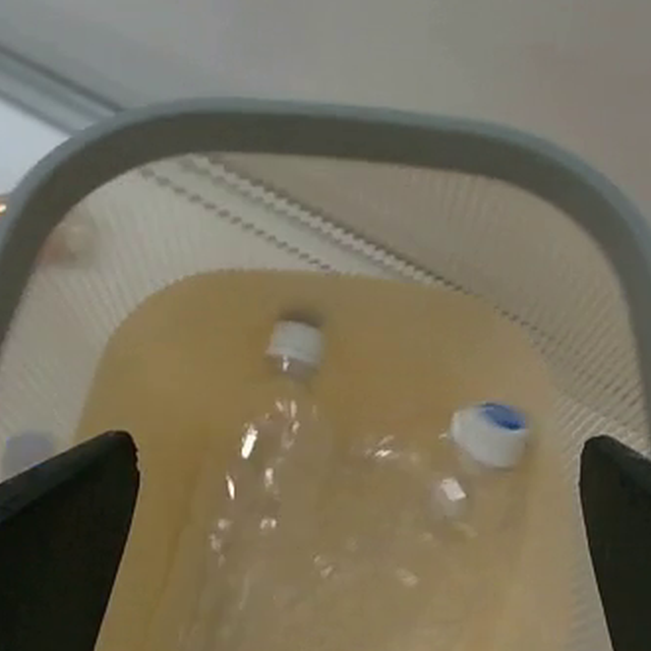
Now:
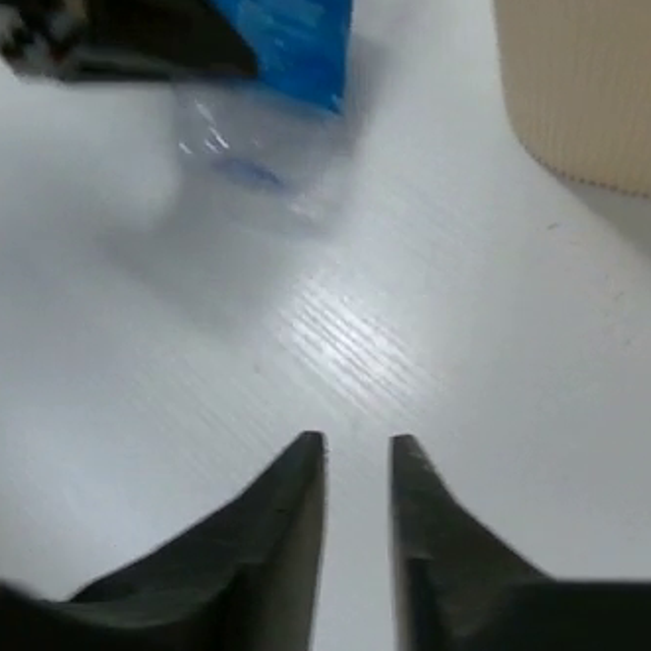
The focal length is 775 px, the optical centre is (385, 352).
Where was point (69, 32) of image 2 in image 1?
out of view
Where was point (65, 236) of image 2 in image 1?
out of view
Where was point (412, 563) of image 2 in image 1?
on the gripper
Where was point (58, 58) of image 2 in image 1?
out of view
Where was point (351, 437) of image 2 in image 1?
out of view
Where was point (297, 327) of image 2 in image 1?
out of view
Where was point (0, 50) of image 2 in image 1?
out of view
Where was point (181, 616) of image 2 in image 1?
on the gripper
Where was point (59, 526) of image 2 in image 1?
out of view
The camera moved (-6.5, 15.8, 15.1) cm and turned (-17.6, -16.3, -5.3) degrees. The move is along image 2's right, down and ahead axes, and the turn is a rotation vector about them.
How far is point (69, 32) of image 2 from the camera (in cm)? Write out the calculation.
Same point in image 1: out of view, so can't triangulate
Depth ≈ 29.0 cm
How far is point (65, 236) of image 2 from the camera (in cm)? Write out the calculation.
Same point in image 1: out of view, so can't triangulate
Depth ≈ 41.2 cm
